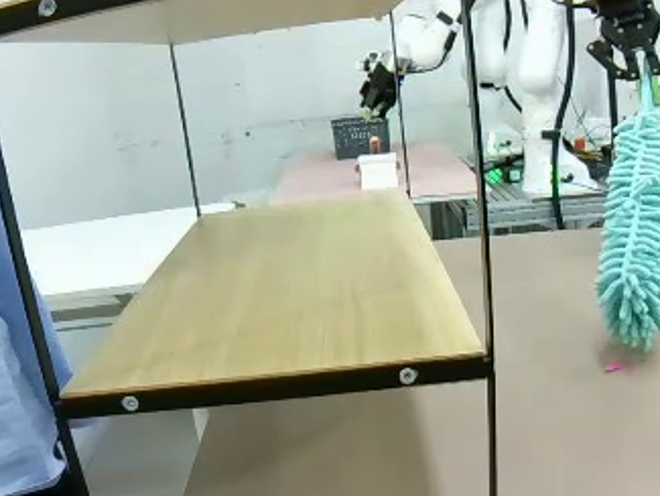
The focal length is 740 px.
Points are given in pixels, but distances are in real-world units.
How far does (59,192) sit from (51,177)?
82mm

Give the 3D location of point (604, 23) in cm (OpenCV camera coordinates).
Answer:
(34.1, -28.4, 85.0)

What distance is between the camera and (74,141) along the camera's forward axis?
294.6cm

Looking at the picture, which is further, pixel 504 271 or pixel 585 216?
pixel 585 216

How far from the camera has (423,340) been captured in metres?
0.342

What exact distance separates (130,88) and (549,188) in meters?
2.283

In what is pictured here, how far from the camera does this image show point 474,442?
0.553 meters

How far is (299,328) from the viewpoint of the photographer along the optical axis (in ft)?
1.236

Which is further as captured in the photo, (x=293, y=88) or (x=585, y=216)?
(x=293, y=88)

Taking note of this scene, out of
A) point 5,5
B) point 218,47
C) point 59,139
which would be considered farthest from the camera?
point 218,47

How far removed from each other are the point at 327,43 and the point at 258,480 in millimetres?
3251

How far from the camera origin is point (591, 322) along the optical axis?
29.72 inches

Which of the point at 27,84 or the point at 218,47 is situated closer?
the point at 27,84

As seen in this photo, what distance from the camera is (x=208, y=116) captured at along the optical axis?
3.627 meters

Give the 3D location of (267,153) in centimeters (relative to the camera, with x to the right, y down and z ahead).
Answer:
(-31.1, -47.8, 368.2)

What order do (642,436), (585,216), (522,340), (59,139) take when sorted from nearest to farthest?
1. (642,436)
2. (522,340)
3. (585,216)
4. (59,139)

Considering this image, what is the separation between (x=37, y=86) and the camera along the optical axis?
2619mm

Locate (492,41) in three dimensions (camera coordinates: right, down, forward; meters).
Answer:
(0.615, -0.784, 2.678)

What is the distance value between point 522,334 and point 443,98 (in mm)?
2429

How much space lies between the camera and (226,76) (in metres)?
3.577

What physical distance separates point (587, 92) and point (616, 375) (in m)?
2.385

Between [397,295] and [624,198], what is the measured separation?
0.387 metres

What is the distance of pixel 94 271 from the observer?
1.206 metres
